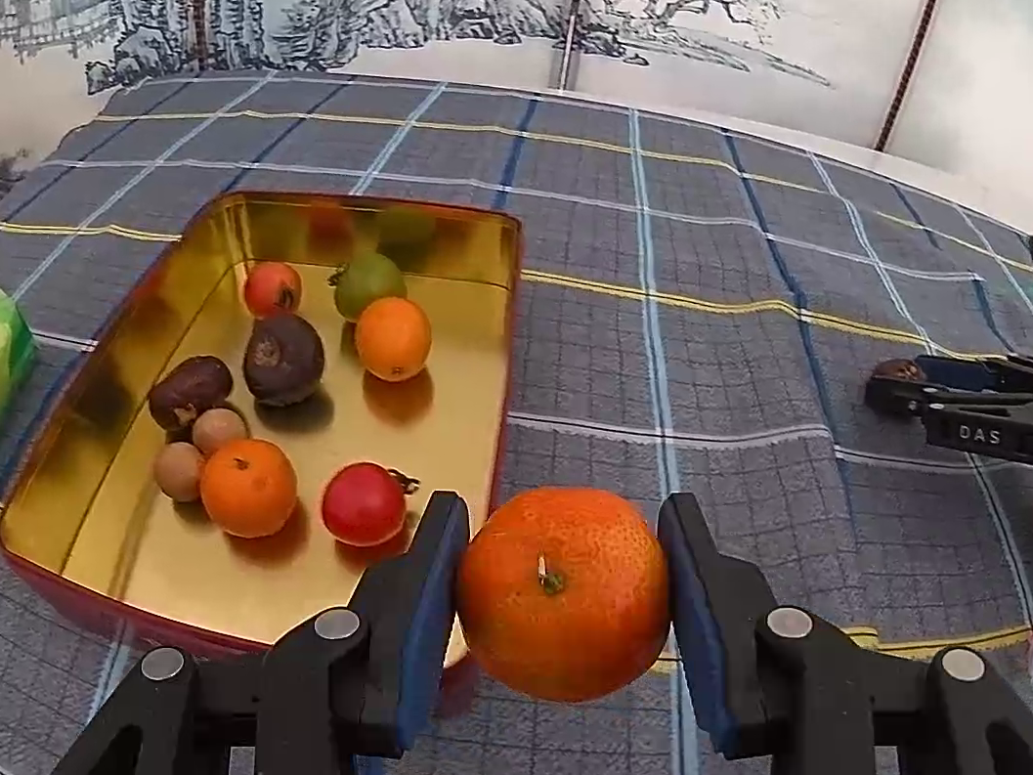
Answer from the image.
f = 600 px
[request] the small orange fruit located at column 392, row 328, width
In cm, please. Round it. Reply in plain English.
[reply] Approximately 3cm.
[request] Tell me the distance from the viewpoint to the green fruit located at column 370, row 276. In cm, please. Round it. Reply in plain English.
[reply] That's 28cm.
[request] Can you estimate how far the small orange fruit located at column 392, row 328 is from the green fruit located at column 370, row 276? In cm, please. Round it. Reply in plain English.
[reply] It comes to 4cm.
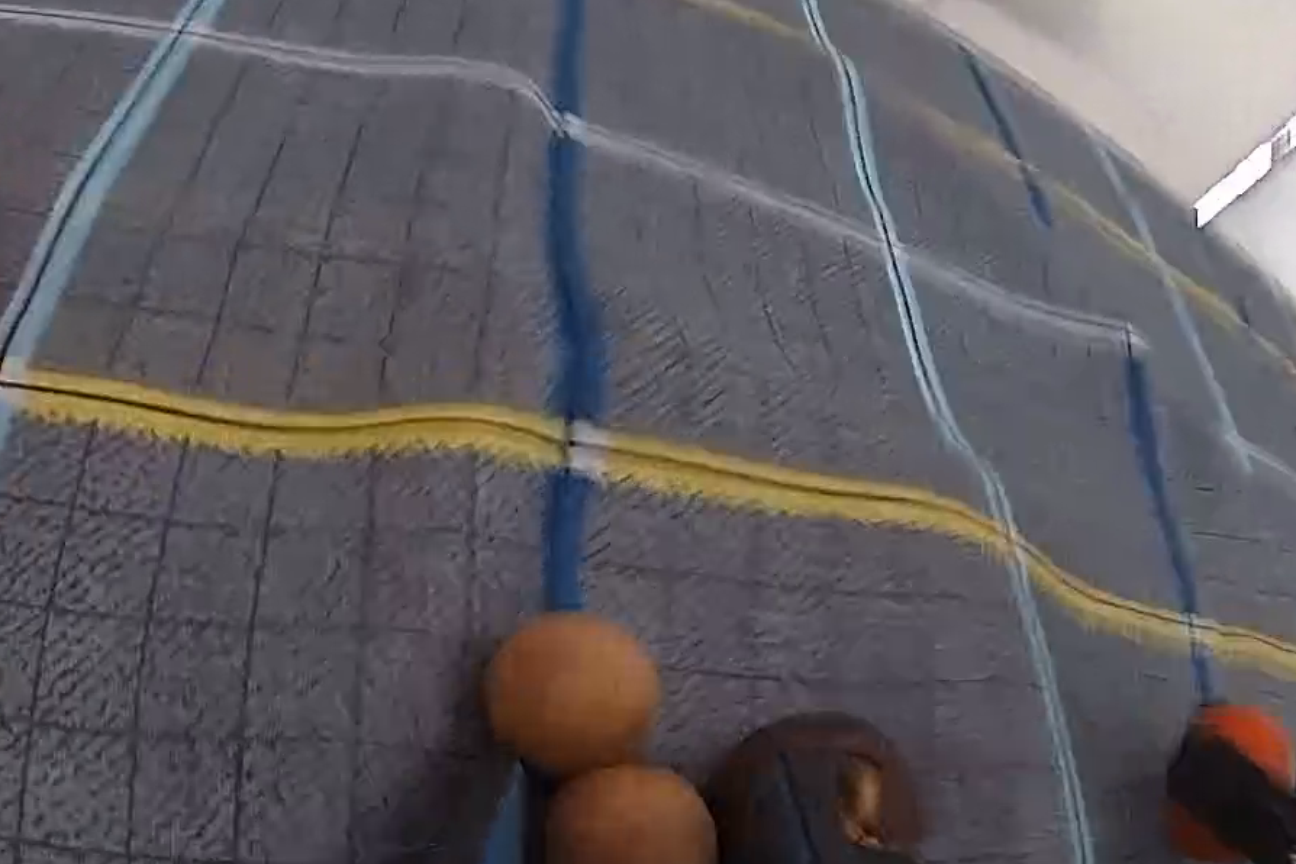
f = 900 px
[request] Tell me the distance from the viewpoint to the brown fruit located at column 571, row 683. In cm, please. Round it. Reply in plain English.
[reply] That's 12cm.
